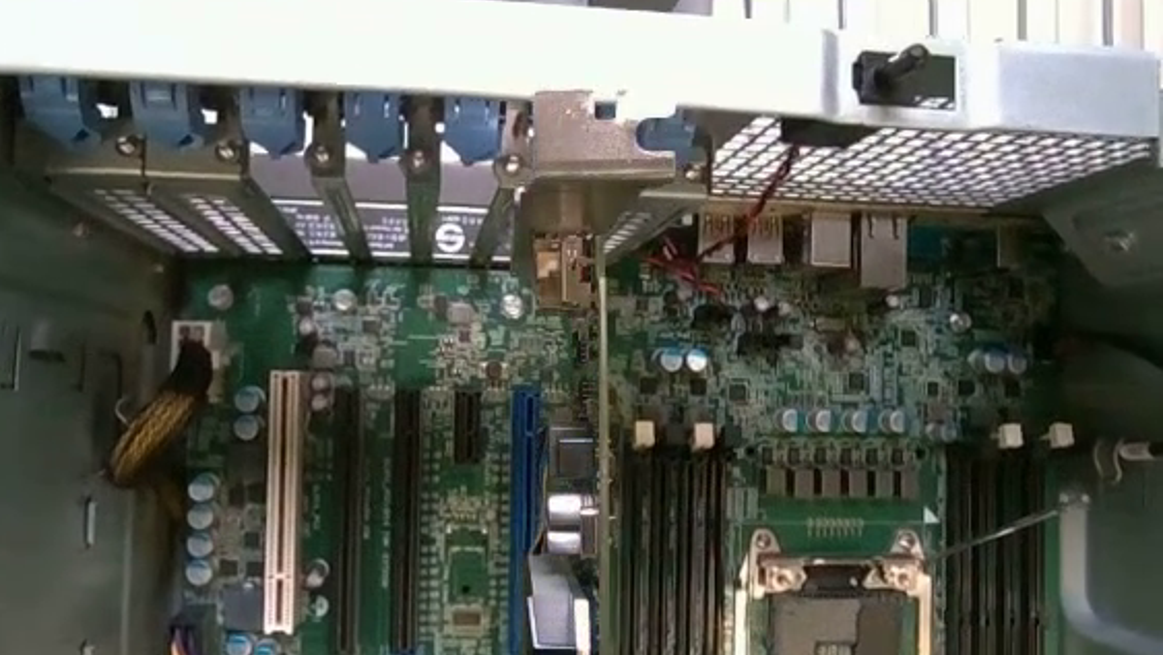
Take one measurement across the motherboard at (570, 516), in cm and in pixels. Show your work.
True span ≈ 29.6 cm
Edge pixels: (187, 522), (1011, 510)
Span in the image = sqrt((1011 - 187)^2 + (522 - 510)^2) = 824 px
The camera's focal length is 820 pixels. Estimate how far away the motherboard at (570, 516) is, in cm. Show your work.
Depth = focal length * true span / span in the image = 820 * 29.6 / 824 = 29.5 cm
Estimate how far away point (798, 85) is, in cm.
14.2
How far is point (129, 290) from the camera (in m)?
0.245
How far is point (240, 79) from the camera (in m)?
0.134
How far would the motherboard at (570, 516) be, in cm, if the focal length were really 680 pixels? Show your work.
Depth = focal length * true span / span in the image = 680 * 29.6 / 824 = 24.4 cm
